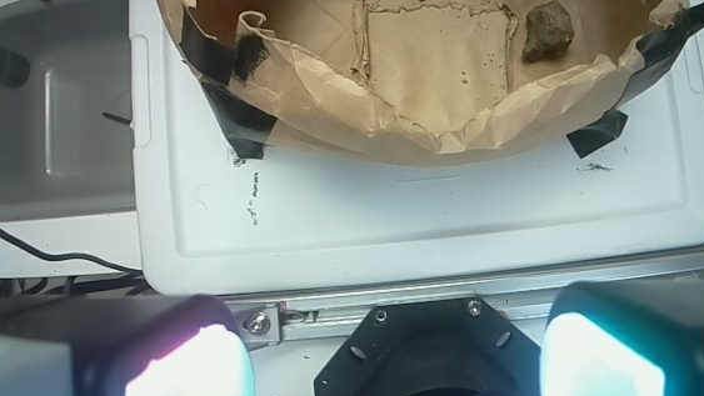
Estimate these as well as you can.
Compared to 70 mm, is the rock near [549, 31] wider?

Nope.

